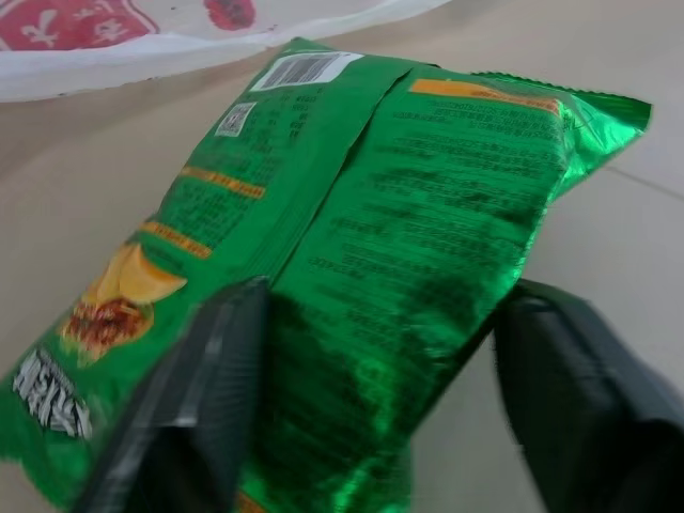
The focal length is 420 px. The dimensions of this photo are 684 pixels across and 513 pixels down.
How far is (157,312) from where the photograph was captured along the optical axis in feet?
0.354

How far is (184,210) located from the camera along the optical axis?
12.9 cm

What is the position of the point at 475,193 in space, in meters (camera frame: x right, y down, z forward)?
(0.031, -0.013, 0.092)

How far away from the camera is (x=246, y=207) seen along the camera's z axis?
0.117 metres

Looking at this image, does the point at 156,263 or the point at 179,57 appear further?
the point at 179,57

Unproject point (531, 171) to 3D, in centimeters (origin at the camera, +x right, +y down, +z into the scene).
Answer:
(4.2, -1.8, 9.0)

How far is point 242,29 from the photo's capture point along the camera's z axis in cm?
22.6

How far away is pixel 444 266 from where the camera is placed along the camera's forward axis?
0.086 meters

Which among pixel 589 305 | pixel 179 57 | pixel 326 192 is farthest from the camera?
pixel 179 57

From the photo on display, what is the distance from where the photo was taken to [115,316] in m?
0.112

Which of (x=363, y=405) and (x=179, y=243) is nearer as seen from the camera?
(x=363, y=405)

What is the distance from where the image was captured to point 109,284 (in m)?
0.121

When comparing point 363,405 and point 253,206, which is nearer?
point 363,405

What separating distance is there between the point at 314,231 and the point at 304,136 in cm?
3.5

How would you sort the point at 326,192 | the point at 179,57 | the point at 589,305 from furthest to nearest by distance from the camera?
the point at 179,57, the point at 326,192, the point at 589,305

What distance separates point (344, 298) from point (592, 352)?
0.150ft

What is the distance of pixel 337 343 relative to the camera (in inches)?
3.33

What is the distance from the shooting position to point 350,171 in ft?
0.363

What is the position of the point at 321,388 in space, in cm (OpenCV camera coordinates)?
(-0.3, 2.6, 8.3)

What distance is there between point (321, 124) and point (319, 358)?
7.0 centimetres

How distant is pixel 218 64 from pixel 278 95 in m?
0.099

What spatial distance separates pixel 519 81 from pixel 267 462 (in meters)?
0.113
